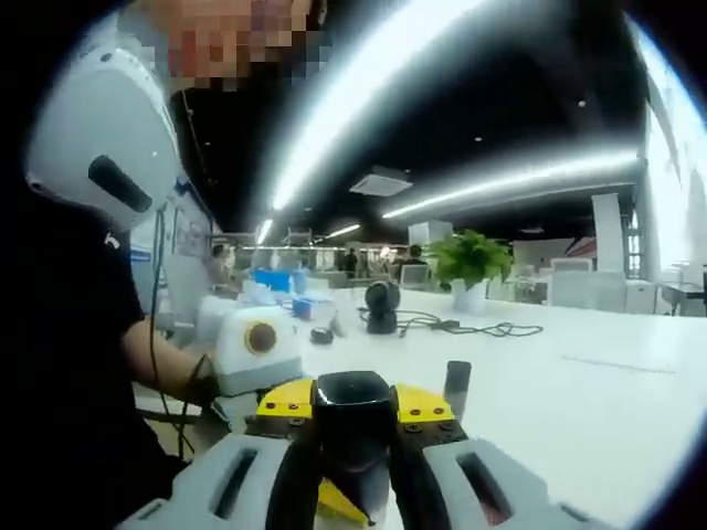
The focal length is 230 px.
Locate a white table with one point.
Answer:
(619, 407)

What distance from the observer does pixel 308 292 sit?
55.76 inches

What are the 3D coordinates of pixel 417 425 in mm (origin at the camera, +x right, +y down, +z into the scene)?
(19, 53, 67)

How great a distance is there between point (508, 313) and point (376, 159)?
3114 mm

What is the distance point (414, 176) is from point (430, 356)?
379.2cm

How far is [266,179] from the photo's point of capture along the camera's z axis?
3.721 meters

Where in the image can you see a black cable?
(451,326)

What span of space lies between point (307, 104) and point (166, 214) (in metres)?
2.150

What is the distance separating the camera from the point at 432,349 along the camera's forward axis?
1.527 ft

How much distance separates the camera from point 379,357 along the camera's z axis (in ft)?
1.412

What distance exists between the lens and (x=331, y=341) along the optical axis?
0.514 m

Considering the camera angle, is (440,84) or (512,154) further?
(512,154)

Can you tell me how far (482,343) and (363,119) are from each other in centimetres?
269.0

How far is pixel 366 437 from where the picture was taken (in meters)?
0.080

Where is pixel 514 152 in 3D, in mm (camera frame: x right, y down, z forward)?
(2132, -1698, 2491)

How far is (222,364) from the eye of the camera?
13.4cm

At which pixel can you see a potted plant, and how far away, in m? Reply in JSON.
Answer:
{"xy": [470, 265], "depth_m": 0.770}

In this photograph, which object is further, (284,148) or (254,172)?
(254,172)

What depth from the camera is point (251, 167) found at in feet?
10.603

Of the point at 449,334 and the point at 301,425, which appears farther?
the point at 449,334
